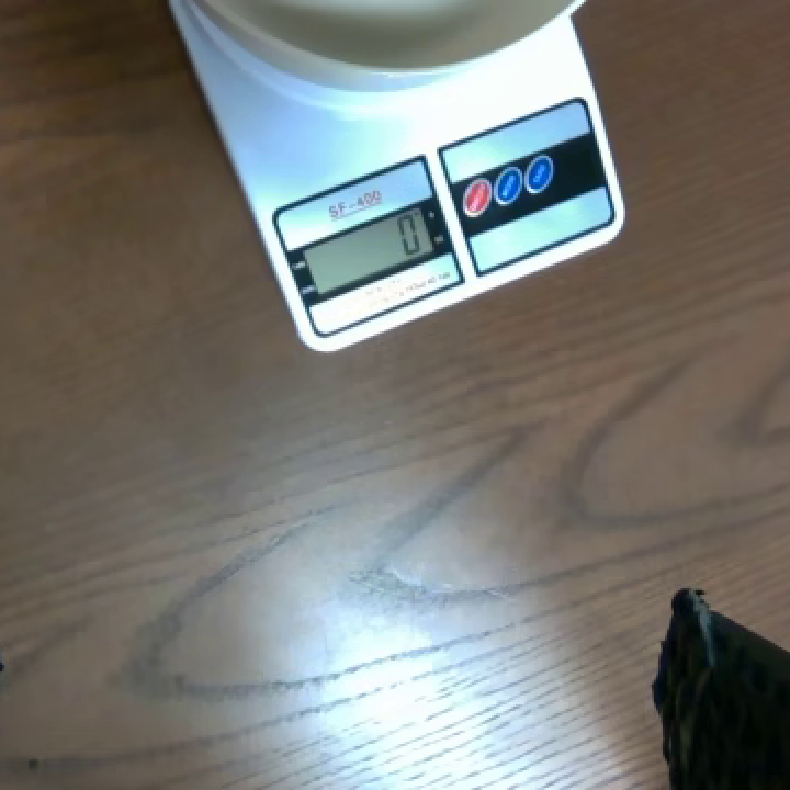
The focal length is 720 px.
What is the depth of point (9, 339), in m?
0.294
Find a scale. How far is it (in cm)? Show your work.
Pixel: (431, 187)
Opposite edges: (241, 181), (580, 48)
Size in the image = √((580 - 241)² + (181 - 48)²) = 364 px
Physical size ≈ 15.2 cm
Distance = focal length × physical size / size in the image = 720 × 15.2 / 364 = 30.1 cm
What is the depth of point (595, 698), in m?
0.341
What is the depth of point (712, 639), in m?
0.087
